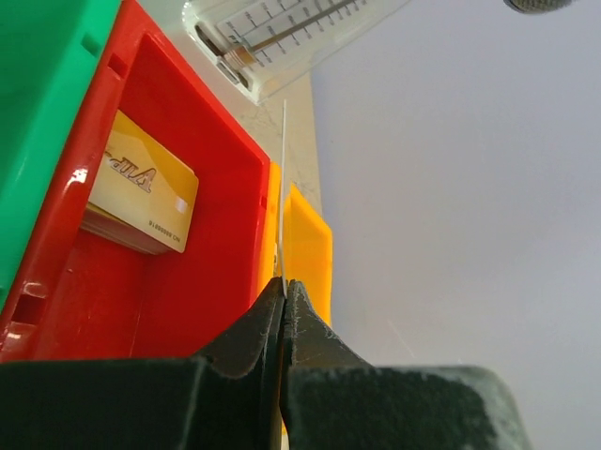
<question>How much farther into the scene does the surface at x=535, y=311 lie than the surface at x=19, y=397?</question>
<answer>Roughly 42.0 cm.</answer>
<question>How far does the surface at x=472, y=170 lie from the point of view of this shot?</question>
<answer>I'd estimate 49.8 cm.</answer>
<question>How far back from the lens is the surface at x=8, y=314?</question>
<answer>The surface at x=8, y=314 sits about 9.0 cm away.</answer>
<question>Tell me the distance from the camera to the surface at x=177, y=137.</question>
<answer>The surface at x=177, y=137 sits about 20.6 cm away.</answer>
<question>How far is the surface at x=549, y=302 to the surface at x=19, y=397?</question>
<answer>~53.3 cm</answer>
